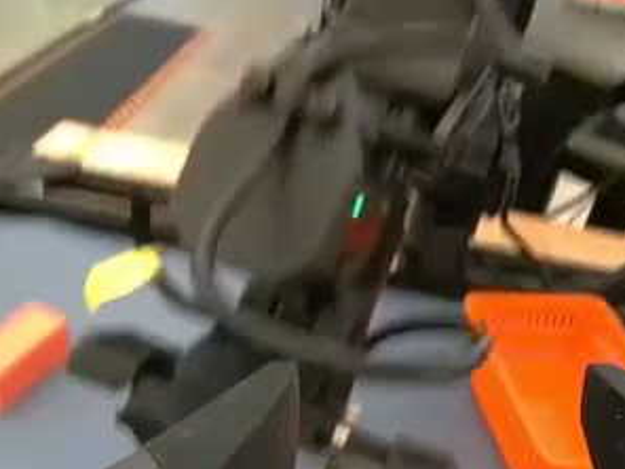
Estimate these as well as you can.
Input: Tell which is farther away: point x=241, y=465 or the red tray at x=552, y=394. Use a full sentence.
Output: Seen from the camera, of point x=241, y=465 and the red tray at x=552, y=394 the further one is the red tray at x=552, y=394.
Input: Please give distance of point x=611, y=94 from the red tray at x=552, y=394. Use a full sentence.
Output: Measured in 3D, the distance from point x=611, y=94 to the red tray at x=552, y=394 is 42.0 cm.
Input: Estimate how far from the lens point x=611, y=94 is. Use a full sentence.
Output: The distance between the lens and point x=611, y=94 is 75.2 cm.
